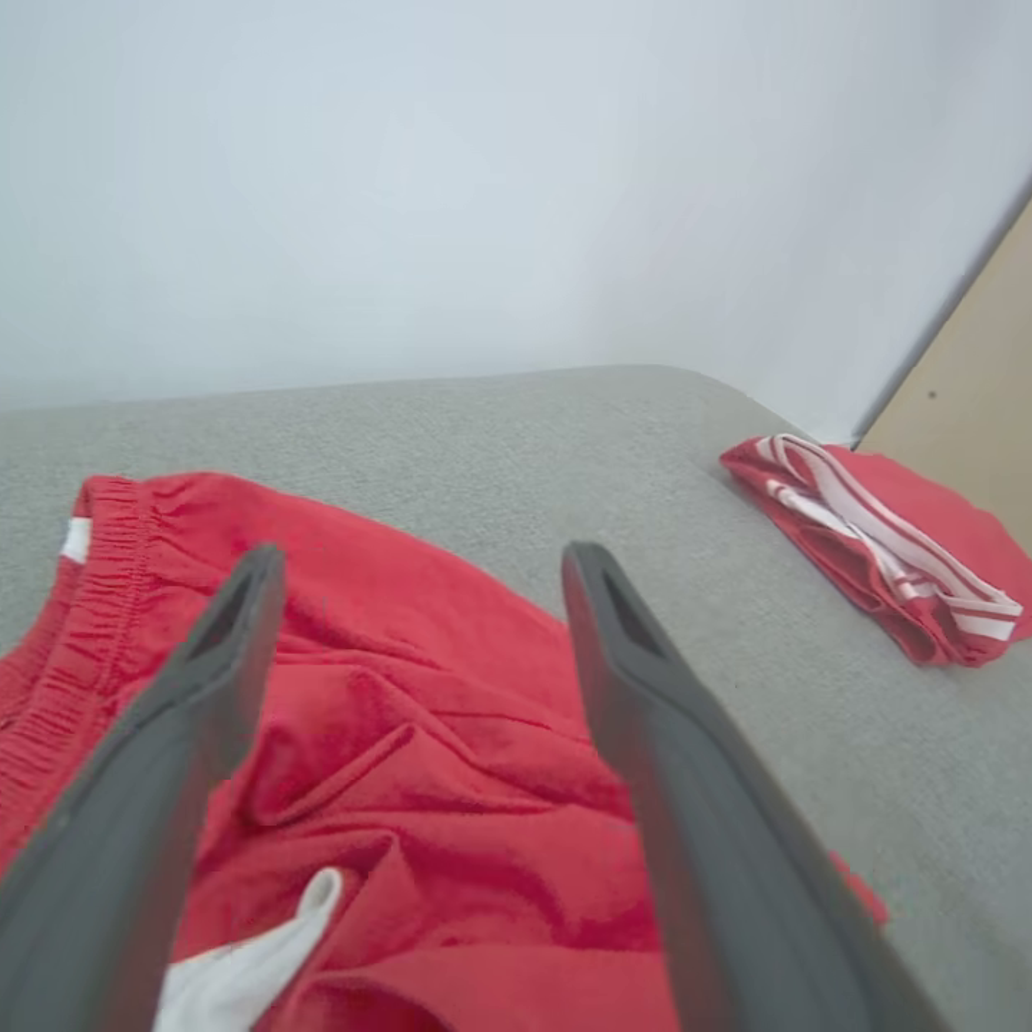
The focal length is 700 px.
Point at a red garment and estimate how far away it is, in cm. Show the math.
Location: (920, 556)
Edge pixels: (804, 440), (1008, 644)
Apparent size = √((1008 − 804)² + (644 − 440)²) = 288 px
Actual size ≈ 14.8 cm
Depth = focal length × actual size ÷ apparent size = 700 × 14.8 ÷ 288 = 36.0 cm
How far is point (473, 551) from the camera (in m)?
0.336
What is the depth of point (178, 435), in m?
0.354
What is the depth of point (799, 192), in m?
0.765
